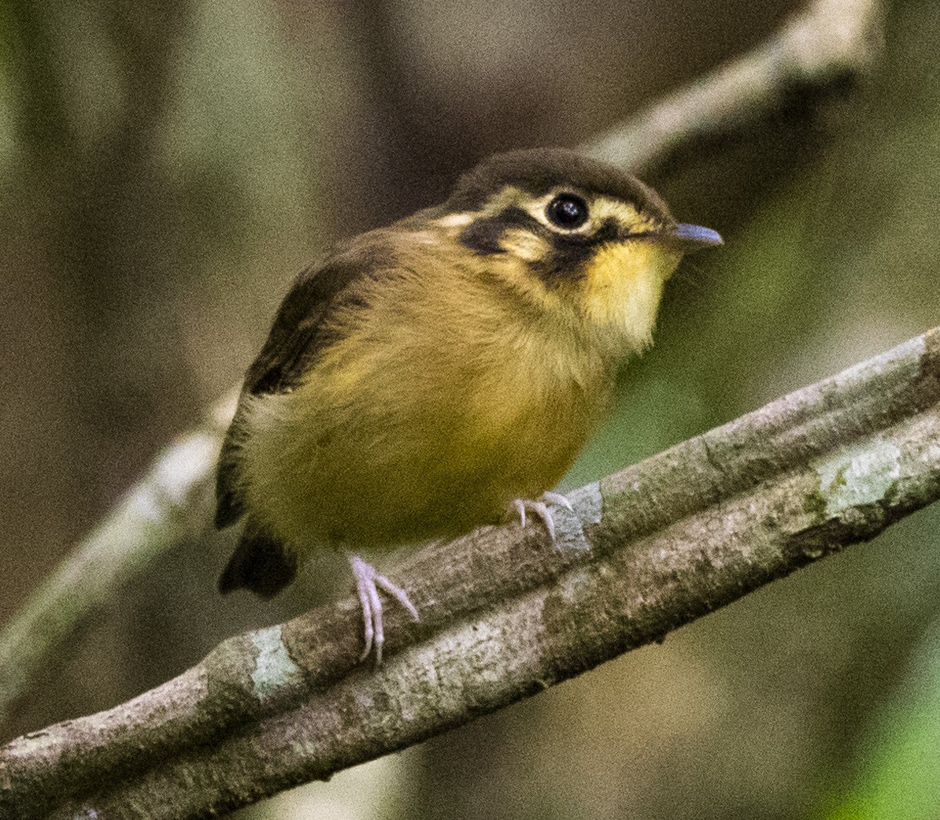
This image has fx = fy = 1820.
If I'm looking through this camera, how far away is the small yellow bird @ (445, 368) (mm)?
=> 231 mm
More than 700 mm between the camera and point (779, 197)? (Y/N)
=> N
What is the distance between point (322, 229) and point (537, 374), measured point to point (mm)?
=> 58 mm
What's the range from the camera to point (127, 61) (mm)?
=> 274 mm
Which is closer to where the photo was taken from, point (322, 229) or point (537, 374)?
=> point (537, 374)
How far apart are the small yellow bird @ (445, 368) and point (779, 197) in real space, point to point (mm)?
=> 62 mm
